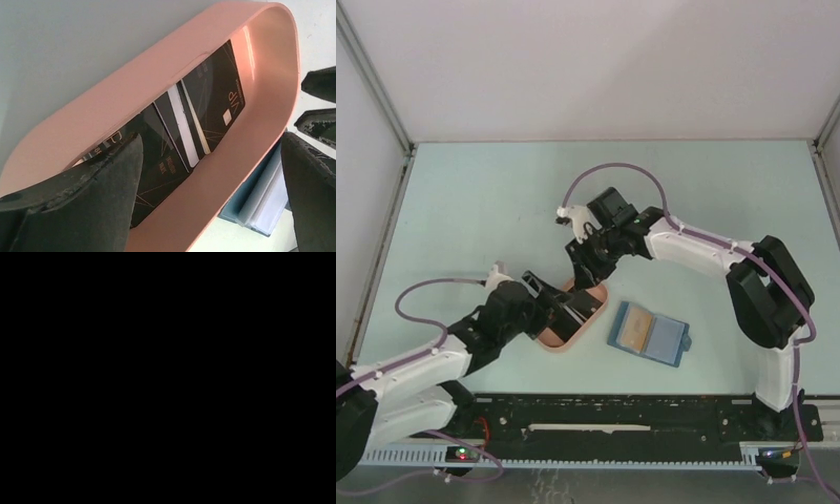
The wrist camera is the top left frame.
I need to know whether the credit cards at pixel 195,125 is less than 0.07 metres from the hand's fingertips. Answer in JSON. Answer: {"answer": true}
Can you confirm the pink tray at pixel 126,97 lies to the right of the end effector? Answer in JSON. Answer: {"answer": false}
